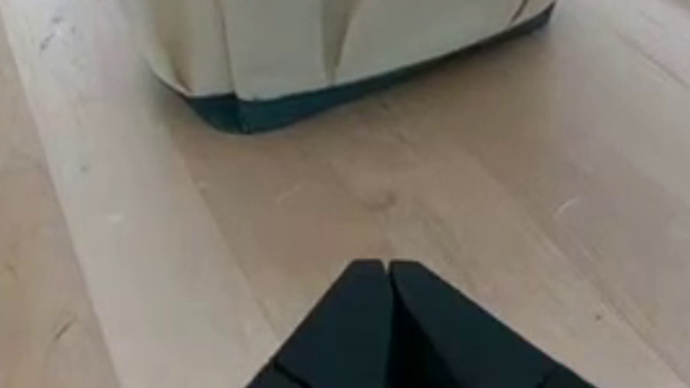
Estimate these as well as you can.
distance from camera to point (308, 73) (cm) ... 30.0
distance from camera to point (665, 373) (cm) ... 23.7
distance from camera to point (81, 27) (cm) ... 37.6
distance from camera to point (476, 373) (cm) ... 7.3
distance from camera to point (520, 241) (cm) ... 27.4
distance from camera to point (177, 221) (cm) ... 28.4
